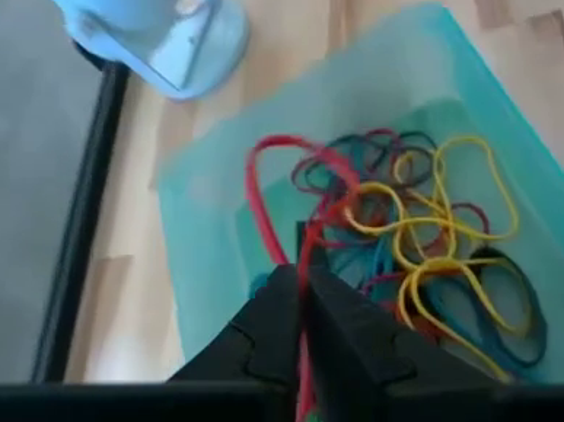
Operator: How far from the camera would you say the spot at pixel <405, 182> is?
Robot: about 27.3 cm
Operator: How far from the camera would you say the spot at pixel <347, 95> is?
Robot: about 29.8 cm
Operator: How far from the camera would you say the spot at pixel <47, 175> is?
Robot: about 200.6 cm
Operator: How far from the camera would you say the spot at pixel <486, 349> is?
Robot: about 21.9 cm
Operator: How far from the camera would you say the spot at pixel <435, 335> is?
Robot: about 22.6 cm
